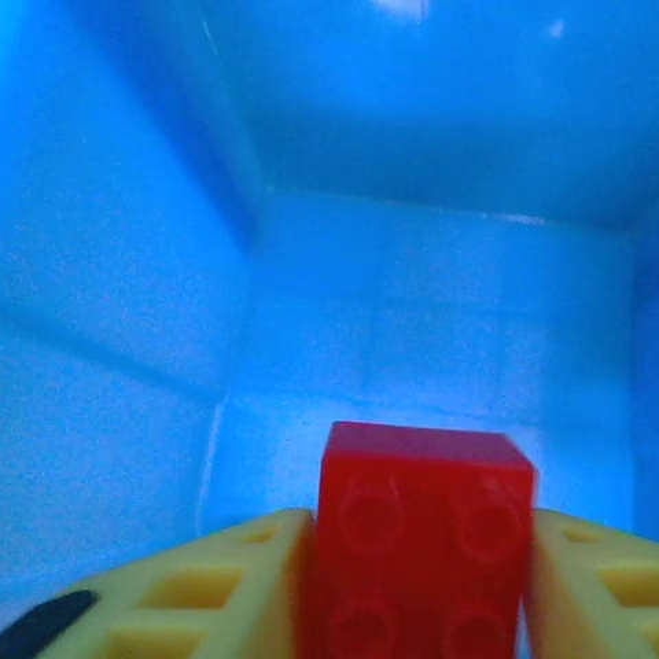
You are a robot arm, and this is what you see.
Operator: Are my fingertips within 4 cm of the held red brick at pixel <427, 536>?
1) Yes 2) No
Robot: 1
